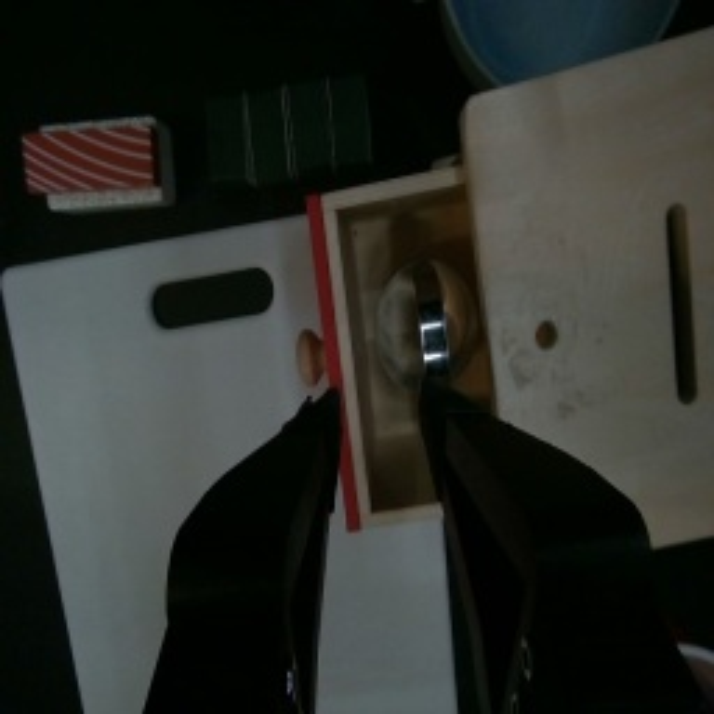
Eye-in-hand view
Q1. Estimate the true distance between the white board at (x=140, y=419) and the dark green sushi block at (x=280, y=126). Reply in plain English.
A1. It's about 17.4 cm.

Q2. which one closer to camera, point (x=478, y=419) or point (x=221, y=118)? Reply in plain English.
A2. Should be point (x=478, y=419).

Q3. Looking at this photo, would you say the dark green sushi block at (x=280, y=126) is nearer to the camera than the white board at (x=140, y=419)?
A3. Yes.

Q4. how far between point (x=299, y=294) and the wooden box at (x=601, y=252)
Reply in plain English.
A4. approx 17.4 cm

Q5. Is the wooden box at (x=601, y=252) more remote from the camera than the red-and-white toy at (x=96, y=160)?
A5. No.

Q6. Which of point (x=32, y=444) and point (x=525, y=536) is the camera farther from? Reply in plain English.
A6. Point (x=32, y=444) is farther.

